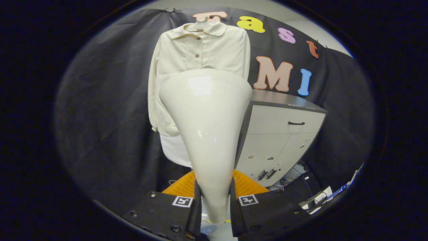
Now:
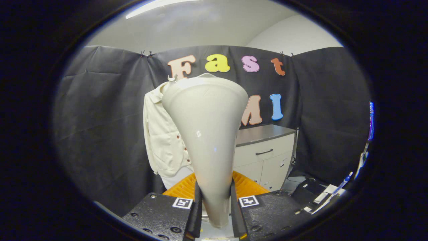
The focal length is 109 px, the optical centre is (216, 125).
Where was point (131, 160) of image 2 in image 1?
[126, 112]
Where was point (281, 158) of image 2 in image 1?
[305, 137]
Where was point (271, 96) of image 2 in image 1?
[302, 70]
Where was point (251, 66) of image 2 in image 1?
[287, 37]
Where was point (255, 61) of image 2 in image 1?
[292, 35]
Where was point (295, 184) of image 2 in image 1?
[295, 174]
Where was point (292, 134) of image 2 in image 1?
[323, 114]
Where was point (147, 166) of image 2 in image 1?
[145, 119]
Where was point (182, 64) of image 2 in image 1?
[210, 17]
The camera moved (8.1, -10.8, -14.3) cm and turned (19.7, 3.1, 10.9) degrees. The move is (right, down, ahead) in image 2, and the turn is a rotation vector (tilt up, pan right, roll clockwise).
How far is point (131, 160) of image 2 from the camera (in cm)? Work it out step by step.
Match in image 1: (126, 112)
Lens distortion: too large to triangulate
Estimated depth ≈ 52.7 cm
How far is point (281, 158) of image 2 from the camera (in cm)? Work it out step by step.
Match in image 1: (305, 137)
Lens distortion: too large to triangulate
Estimated depth ≈ 60.5 cm
